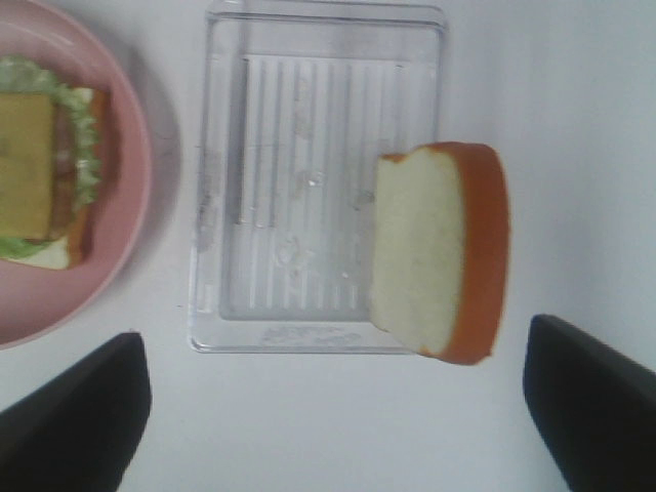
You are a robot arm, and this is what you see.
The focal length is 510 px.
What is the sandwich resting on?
A pink plate
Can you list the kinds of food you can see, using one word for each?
Bread, sandwich, lettuce
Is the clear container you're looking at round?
No, it's rectangular
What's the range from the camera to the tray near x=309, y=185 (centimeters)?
32.8 cm
